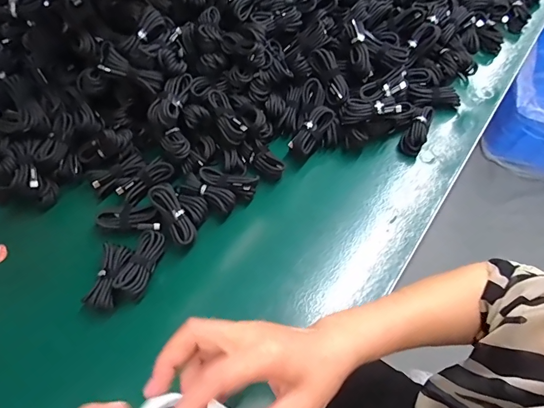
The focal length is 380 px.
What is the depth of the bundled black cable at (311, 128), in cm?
51.0
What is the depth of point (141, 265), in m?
0.42
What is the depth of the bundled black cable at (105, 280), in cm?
42.3
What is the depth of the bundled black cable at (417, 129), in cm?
53.1
